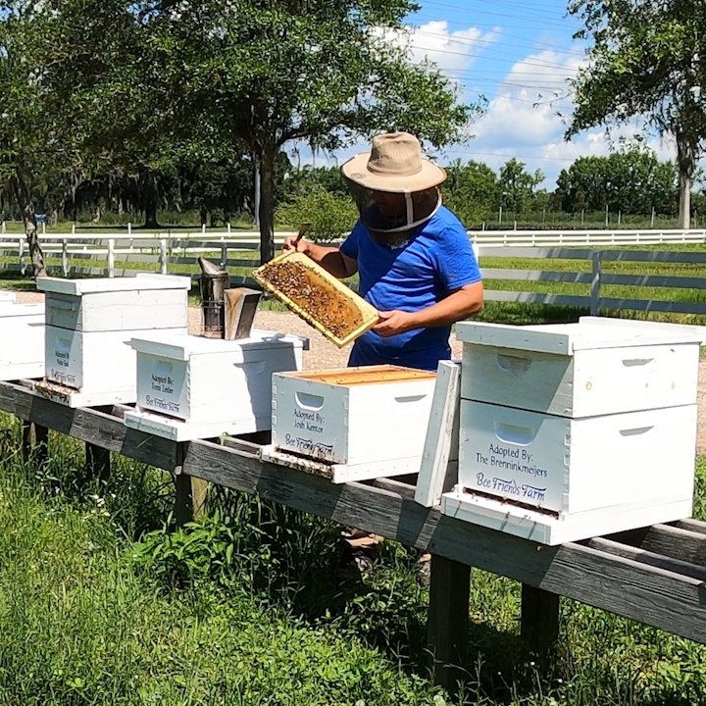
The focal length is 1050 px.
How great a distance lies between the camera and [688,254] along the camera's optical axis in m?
16.4

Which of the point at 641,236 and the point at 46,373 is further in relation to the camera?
the point at 641,236

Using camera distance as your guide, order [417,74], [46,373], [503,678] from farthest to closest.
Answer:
[417,74], [46,373], [503,678]

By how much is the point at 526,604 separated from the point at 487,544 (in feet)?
2.69

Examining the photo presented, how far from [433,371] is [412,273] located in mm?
470

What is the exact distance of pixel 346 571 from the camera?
17.4ft

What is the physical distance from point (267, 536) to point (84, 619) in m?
1.12

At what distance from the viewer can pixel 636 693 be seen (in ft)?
13.3

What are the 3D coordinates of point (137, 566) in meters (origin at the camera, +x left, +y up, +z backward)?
(1.06, -1.05, -5.19)

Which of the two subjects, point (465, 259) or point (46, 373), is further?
point (46, 373)

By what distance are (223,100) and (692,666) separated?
18.8 m

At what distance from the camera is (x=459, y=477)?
12.4ft

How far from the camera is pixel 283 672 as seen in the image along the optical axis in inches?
169

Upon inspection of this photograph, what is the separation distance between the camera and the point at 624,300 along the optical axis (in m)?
17.3

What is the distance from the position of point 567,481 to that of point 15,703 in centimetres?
227

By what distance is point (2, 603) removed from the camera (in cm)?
476

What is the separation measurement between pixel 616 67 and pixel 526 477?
537 inches

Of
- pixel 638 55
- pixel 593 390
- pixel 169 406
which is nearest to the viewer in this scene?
pixel 593 390

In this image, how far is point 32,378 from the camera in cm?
693

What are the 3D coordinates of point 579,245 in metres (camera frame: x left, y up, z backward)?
(-9.44, 4.49, -43.81)

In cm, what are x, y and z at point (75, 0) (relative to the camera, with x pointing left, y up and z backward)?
(576, 730, -2172)

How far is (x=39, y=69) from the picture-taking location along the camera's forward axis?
915 inches

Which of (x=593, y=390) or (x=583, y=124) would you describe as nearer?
(x=593, y=390)
